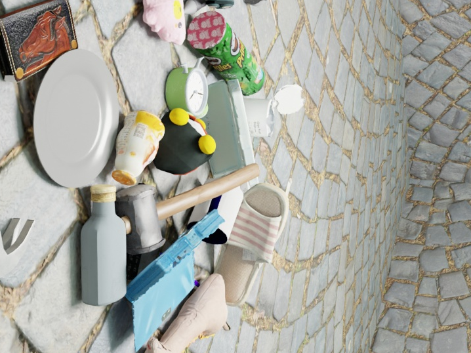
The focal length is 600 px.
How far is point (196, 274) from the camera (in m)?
1.075
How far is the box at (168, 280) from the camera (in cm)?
97.2
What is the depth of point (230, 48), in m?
1.079
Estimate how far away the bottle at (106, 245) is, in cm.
83.6
